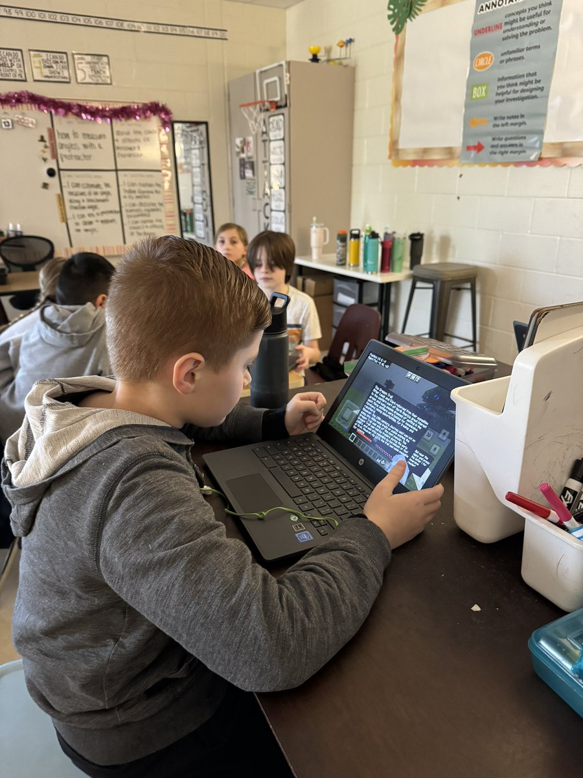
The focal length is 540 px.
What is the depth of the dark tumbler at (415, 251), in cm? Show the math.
Opposite edges: (415, 232), (412, 269)
Physical size ≈ 23.4 cm
Size in pixels = √((415 − 412)² + (269 − 232)²) = 37 px
Depth = focal length × physical size / size in pixels = 540 × 23.4 / 37 = 341.5 cm
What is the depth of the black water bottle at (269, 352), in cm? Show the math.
Opposite edges: (274, 293), (273, 409)
Physical size ≈ 25.4 cm
Size in pixels = √((274 − 273)² + (409 − 293)²) = 116 px
Depth = focal length × physical size / size in pixels = 540 × 25.4 / 116 = 118.2 cm
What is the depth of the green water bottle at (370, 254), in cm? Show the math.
Opposite edges: (371, 229), (370, 273)
Physical size ≈ 28.0 cm
Size in pixels = √((371 − 370)² + (273 − 229)²) = 44 px
Depth = focal length × physical size / size in pixels = 540 × 28.0 / 44 = 343.6 cm
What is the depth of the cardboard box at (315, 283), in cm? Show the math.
Opposite edges: (296, 285), (333, 285)
Physical size ≈ 27.2 cm
Size in pixels = 333 − 296 = 37 px
Depth = focal length × physical size / size in pixels = 540 × 27.2 / 37 = 397.0 cm
